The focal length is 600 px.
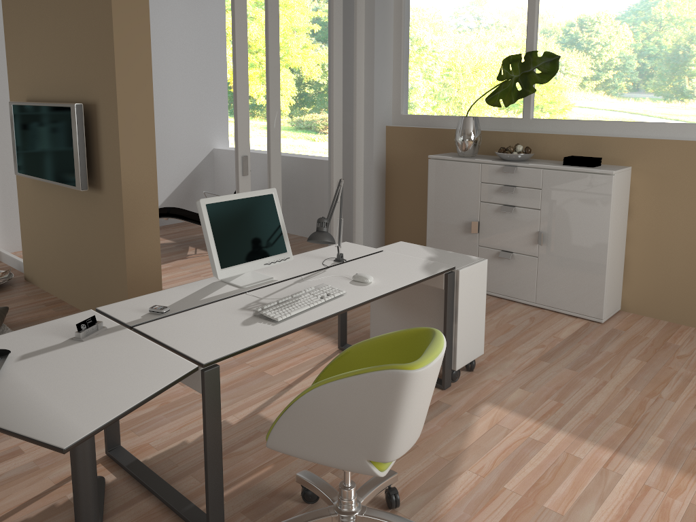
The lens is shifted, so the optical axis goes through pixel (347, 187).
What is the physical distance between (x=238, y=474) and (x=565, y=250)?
2.84 metres

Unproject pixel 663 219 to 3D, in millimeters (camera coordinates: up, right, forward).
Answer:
(-228, 2236, 4247)

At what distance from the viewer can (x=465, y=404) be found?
314 cm

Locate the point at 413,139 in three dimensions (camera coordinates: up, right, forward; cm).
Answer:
(44, 62, 562)

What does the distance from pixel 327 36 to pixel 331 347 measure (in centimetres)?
274

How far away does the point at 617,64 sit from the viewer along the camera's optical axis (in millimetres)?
4436

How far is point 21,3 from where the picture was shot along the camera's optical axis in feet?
15.0

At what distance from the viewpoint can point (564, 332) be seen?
13.4ft

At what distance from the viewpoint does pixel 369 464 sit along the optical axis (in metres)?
1.87

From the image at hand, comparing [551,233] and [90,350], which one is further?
[551,233]

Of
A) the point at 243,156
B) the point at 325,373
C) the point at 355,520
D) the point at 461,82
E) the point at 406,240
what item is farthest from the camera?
the point at 406,240

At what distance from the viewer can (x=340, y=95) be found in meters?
5.41

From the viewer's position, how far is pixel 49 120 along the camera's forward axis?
4175 mm

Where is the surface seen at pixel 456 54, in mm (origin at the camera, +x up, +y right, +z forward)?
(1187, 968, 5340)

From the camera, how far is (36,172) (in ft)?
14.6

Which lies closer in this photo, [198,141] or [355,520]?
[355,520]

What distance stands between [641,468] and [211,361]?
1.94 m

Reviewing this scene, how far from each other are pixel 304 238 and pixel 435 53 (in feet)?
6.78

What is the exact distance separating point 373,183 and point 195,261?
6.17 feet

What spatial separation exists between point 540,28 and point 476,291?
248 cm

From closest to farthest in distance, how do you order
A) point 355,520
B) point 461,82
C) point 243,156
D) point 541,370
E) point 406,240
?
point 355,520, point 541,370, point 243,156, point 461,82, point 406,240

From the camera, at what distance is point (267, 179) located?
4896 mm

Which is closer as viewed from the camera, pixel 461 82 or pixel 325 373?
pixel 325 373
